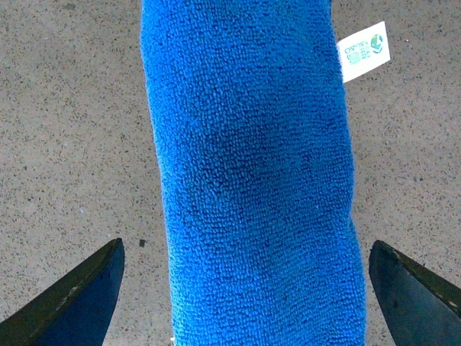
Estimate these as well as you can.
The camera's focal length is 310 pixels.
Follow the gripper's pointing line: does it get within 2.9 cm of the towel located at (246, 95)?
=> no
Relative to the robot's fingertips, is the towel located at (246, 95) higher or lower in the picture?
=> higher
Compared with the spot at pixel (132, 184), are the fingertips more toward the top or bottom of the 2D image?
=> bottom
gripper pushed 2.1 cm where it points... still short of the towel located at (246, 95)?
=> yes
